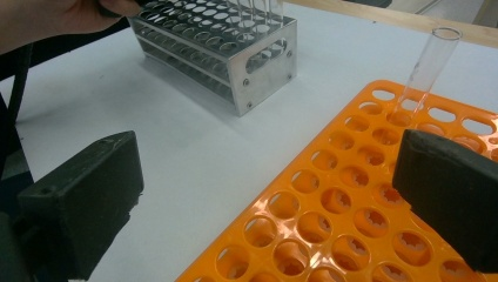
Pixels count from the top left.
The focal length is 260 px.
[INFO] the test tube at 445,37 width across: 1.4 cm
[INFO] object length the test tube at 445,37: 6.9 cm
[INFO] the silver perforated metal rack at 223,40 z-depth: 26.6 cm
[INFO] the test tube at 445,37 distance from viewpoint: 14.4 cm
